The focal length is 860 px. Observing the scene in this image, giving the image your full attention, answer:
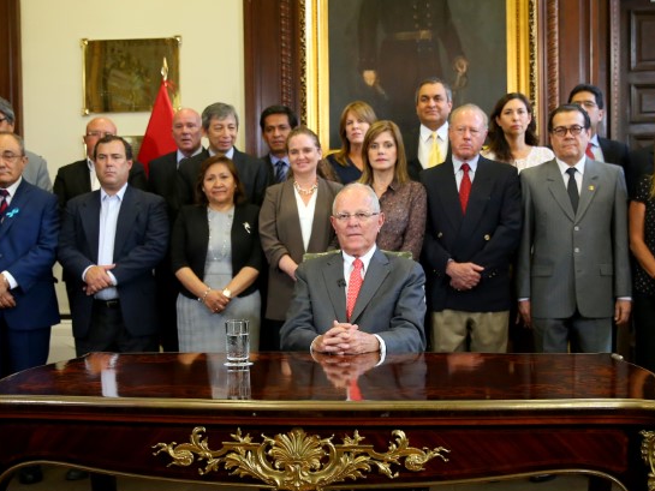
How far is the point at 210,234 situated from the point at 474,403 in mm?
2416

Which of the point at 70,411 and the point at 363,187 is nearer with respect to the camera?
the point at 70,411

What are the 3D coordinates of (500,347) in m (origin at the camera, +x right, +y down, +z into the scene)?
(0.82, 0.48, 4.08)

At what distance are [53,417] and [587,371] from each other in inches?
58.7

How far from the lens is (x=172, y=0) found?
597 cm

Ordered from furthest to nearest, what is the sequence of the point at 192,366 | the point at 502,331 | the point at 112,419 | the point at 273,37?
1. the point at 273,37
2. the point at 502,331
3. the point at 192,366
4. the point at 112,419

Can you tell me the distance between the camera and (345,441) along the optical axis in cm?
216

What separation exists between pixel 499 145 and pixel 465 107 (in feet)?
2.02

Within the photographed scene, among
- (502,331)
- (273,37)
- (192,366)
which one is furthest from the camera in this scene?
(273,37)

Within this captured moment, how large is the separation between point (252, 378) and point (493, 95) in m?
3.72

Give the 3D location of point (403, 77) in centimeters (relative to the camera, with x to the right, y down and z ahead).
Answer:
(51, -113, 575)

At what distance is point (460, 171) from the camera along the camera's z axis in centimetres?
415

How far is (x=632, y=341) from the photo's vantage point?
5831mm

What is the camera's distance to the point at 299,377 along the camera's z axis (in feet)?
8.02

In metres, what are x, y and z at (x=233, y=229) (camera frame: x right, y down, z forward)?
(-0.46, -0.08, 4.29)

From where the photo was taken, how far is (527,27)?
5624 mm

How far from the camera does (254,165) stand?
478 cm

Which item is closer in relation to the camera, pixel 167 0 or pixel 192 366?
pixel 192 366

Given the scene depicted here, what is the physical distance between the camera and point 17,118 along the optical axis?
610cm

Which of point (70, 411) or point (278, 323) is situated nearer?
point (70, 411)

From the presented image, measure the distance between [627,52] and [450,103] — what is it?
6.08 feet

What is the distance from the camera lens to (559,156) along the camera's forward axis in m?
4.11

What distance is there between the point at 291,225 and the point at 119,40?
2.55m
